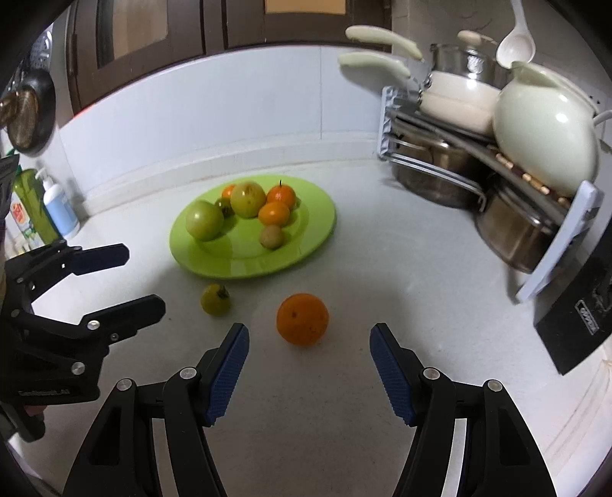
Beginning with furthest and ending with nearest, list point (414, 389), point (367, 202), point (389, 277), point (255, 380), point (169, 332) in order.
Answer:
point (367, 202) > point (389, 277) > point (169, 332) > point (255, 380) > point (414, 389)

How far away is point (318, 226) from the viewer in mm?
272

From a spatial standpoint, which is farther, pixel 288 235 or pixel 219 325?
pixel 288 235

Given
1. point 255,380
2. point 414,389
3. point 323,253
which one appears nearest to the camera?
point 414,389

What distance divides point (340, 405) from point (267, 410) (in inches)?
2.14

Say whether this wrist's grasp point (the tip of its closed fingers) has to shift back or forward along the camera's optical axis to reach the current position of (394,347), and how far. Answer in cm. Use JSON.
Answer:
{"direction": "back", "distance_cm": 3.7}

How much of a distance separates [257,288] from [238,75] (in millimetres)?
373

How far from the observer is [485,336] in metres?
0.180

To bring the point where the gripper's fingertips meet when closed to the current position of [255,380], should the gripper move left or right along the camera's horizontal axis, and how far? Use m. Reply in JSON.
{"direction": "left", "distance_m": 0.044}

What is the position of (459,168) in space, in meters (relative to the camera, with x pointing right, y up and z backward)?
(0.225, 0.142, -0.281)

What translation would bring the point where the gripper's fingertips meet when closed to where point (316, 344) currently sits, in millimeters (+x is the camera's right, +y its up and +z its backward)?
(5, -33, -61)

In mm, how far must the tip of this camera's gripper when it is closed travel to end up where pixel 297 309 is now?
46

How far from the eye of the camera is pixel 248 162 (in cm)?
42.1

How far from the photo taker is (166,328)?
19.8 cm

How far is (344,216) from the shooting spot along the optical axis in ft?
1.039

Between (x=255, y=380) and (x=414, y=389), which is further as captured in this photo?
(x=255, y=380)

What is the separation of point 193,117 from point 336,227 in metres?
0.341

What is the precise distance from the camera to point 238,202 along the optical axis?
0.927 feet

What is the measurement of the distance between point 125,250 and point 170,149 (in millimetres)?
333

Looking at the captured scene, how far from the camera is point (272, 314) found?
211 mm

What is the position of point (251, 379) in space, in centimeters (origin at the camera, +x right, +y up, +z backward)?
(-4.6, -9.4, -16.7)

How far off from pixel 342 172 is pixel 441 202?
18.6 centimetres

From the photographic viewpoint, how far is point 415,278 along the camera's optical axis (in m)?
0.238

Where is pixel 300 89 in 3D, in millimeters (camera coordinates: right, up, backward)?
(-18, 320, -350)

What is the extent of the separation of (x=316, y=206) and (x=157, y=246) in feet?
0.763

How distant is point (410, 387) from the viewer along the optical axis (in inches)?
2.67

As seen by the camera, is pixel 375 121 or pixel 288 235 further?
pixel 375 121
